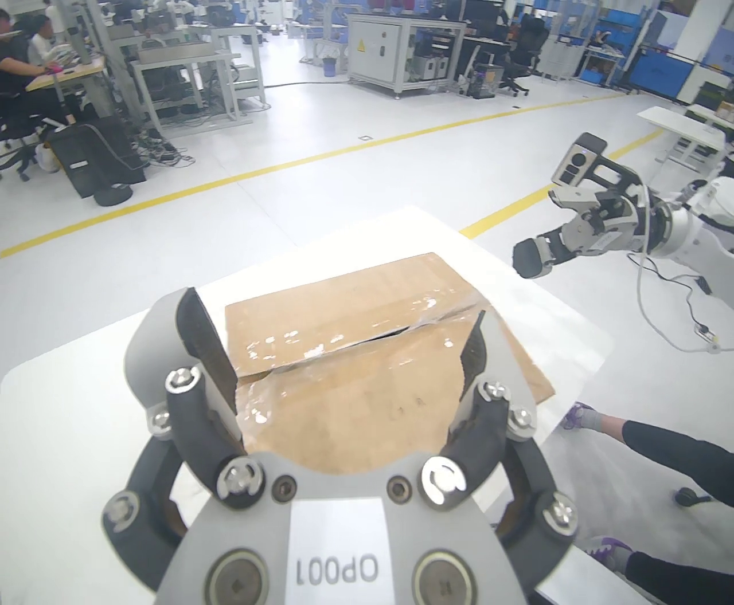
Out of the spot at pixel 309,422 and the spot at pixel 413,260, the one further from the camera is the spot at pixel 413,260.
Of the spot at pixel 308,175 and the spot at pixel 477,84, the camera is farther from the spot at pixel 477,84.
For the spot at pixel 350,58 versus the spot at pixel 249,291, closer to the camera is the spot at pixel 249,291.
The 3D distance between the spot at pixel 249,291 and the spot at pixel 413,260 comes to 34.8 cm.
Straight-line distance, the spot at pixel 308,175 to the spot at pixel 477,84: 382.2 cm.
